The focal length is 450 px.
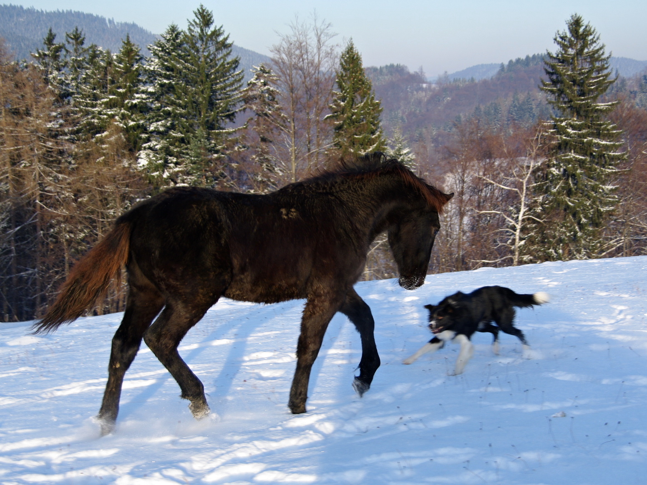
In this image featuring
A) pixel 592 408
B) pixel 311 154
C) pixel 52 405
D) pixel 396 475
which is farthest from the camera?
pixel 311 154

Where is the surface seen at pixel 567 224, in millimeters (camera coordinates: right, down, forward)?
(16054, -1155, 29547)

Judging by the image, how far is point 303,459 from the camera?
10.4 feet

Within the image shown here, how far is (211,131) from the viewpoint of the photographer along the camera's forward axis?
29.8 m

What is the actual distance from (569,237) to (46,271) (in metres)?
33.3

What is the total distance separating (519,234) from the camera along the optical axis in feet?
96.6

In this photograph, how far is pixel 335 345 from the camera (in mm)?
6562

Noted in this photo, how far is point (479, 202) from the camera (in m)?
37.4

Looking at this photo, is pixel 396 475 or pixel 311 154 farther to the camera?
pixel 311 154

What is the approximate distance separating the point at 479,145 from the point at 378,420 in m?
38.1

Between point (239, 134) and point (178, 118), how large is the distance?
4.13m

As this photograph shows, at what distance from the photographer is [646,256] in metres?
15.9

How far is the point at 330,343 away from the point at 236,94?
95.9 ft

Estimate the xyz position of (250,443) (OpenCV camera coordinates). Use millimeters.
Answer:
(-568, 1553, 3471)

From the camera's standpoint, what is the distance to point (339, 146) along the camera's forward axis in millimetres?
25375

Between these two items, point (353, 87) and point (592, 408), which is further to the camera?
point (353, 87)

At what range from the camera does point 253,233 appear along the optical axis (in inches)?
159

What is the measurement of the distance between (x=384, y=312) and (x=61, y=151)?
28859mm

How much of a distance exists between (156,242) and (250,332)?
4.42 metres

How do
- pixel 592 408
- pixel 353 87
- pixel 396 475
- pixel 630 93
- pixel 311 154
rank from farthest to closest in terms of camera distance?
1. pixel 630 93
2. pixel 353 87
3. pixel 311 154
4. pixel 592 408
5. pixel 396 475

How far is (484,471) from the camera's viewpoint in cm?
282

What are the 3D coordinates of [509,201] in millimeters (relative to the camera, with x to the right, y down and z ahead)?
(15500, -3413, 37438)
